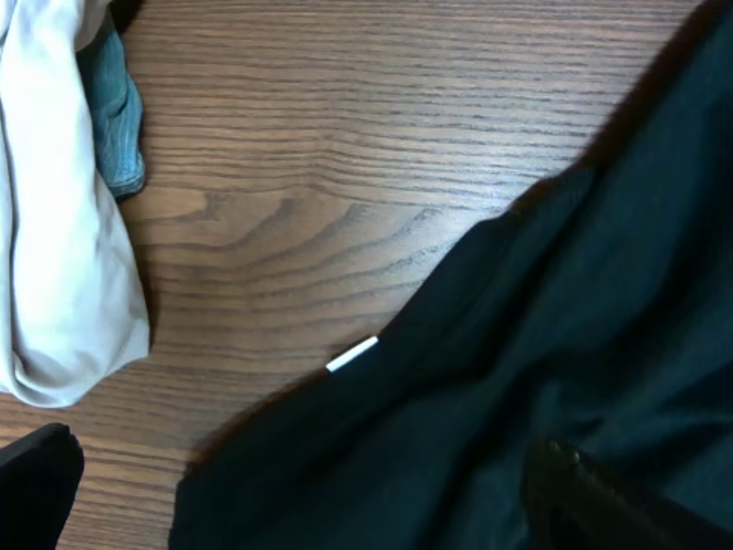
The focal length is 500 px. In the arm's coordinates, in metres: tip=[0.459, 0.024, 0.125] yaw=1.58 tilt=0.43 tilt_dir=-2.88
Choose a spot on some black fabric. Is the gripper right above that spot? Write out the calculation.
Black fabric: pixel (590, 333)
Spot straight below the gripper: (331, 340)
Error right in the picture ≈ 0.104 m
Error up in the picture ≈ 0.008 m
Picture right, in the arm's axes = (cos(yaw), sin(yaw)) = (cos(1.58), sin(1.58)) = (-0.009, 1.000)
Picture up, in the arm's axes = (-sin(yaw), cos(yaw)) = (-1.000, -0.009)
Move = error right × picture right + error up × picture up = 0.104 × (-0.009, 1.000) + 0.008 × (-1.000, -0.009) = (-0.009, 0.104) m
Target = tip + move = (0.459, 0.024) + (-0.009, 0.104) = (0.450, 0.128) m
Distance to move = √((-0.009)² + 0.104²) = 0.104 m
Lined up (within 0.02 m)? 0.104 ≥ 0.02, so no
